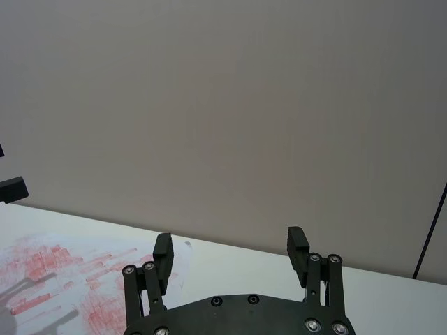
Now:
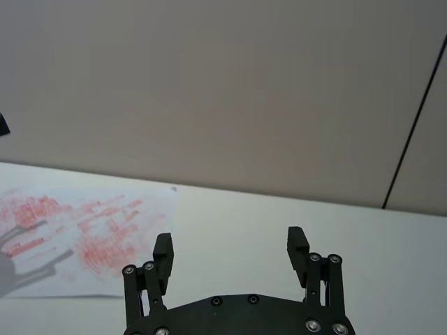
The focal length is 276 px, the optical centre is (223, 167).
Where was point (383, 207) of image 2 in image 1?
[414, 277]
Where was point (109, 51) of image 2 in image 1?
[133, 107]
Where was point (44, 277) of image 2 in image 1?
out of view
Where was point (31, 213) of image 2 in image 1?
[41, 264]
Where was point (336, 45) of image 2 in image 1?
[359, 110]
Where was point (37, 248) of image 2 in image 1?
[42, 306]
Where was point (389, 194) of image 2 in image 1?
[420, 264]
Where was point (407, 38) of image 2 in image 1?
[434, 107]
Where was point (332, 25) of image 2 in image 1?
[355, 91]
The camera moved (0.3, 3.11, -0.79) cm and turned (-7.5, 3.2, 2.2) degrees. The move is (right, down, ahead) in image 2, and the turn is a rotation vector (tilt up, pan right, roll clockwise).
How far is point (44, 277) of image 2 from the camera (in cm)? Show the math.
In image 1: out of view, so can't triangulate
Depth by eye ≈ 31.8 cm
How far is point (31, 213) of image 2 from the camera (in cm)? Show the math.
In image 1: (41, 264)
Lens distortion: small
With the camera's turn undone = (41, 264) rotated by (7.5, -3.2, -2.2) degrees = (29, 235)
Disparity in y = 235 - 213 = 22 px
Pixels from centre = 235 - 167 = 68 px
Depth = (focal length · move down - pixels from centre · move ahead) / disparity = (276 · 3.11 - 68 · (-0.79)) / 22 = (858.36 - (-53.72)) / 22 = 912.08 / 22 = 41.5 cm
